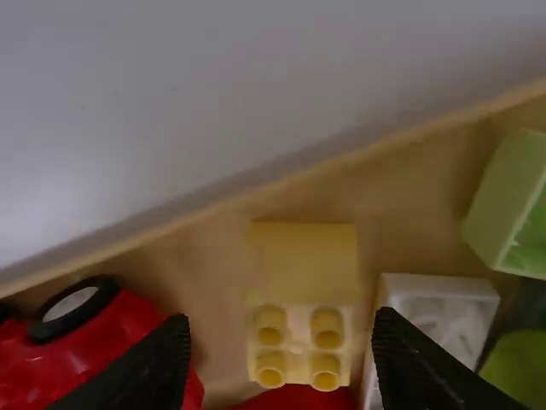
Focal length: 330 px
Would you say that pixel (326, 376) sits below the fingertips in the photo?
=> Yes.
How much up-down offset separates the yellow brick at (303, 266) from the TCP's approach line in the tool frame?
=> 1.3 centimetres up.
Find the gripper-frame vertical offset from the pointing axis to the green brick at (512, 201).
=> 3.8 centimetres up.
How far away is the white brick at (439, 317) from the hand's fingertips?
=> 5.1 centimetres.
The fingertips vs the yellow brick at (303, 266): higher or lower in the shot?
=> Lower.
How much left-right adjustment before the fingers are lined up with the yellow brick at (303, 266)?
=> 0.6 centimetres right.
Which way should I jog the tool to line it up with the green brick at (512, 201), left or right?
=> Right.
